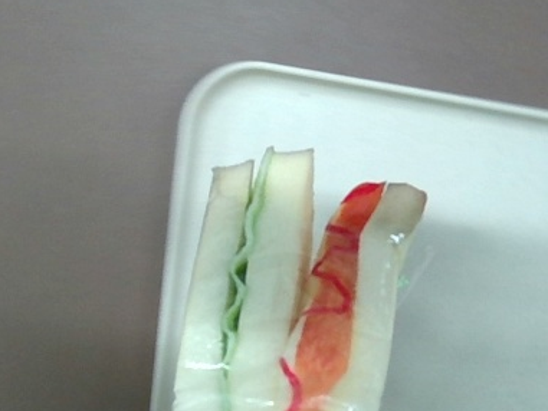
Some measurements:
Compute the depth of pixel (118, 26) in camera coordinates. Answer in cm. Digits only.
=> 27.5
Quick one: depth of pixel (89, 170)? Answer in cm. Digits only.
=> 28.5
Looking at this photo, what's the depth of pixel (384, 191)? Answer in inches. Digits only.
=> 5.1
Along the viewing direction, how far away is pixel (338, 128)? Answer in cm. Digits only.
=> 26.5
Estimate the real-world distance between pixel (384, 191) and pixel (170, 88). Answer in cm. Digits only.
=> 17.1
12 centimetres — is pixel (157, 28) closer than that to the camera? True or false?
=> False.
